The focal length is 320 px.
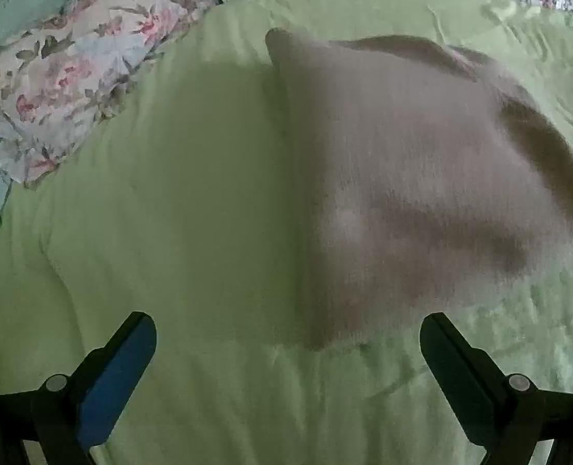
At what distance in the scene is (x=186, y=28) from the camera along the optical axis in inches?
19.50

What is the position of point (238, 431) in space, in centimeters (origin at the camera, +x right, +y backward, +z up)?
(-3.3, -18.4, -13.4)

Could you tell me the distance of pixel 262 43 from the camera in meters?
0.429

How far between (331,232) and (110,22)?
1.719 ft

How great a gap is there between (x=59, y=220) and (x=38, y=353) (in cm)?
17.0

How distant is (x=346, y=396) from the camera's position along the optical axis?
7.25 inches

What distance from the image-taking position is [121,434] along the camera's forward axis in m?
0.189

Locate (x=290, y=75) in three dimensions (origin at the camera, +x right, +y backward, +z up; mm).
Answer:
(4, -286, 153)

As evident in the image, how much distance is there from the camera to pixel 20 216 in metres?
0.334

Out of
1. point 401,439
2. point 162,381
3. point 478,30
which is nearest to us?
point 401,439

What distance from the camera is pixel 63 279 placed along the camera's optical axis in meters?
0.274

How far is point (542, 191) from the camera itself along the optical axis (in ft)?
0.610

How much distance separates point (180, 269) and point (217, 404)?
11.8 centimetres

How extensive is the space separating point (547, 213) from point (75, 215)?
0.472m

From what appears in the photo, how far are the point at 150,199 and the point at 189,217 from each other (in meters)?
0.061

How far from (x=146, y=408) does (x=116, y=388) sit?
164 mm

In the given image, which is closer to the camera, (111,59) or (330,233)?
(330,233)

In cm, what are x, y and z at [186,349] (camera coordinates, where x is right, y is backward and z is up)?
(-7.5, -22.2, -8.8)

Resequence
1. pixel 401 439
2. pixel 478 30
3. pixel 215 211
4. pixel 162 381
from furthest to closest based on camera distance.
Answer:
1. pixel 478 30
2. pixel 215 211
3. pixel 162 381
4. pixel 401 439

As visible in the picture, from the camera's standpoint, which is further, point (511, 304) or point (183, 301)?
point (183, 301)

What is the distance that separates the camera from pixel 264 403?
0.630 ft

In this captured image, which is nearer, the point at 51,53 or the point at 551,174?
the point at 551,174

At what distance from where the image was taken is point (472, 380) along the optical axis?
6.8cm
